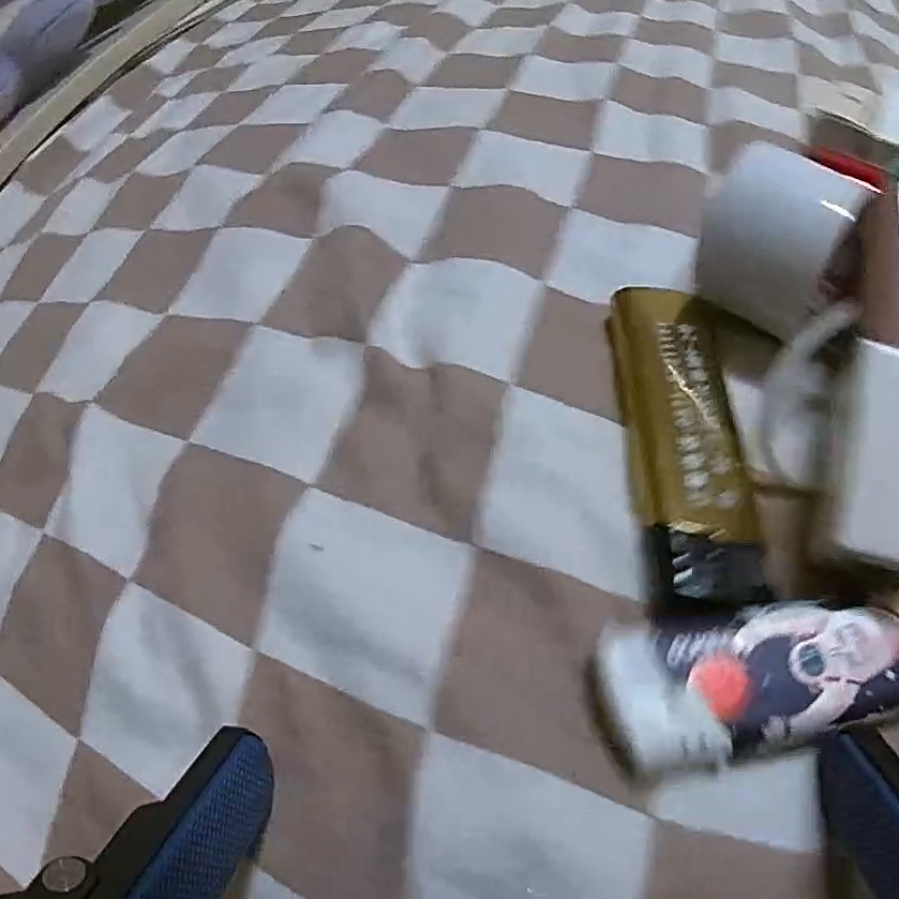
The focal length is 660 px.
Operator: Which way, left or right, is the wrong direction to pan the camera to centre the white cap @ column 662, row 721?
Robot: Left
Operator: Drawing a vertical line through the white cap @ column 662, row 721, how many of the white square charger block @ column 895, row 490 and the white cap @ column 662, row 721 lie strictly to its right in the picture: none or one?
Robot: One
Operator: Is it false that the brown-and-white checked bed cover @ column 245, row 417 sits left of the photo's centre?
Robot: No
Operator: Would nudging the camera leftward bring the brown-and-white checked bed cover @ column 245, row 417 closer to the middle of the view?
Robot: Yes
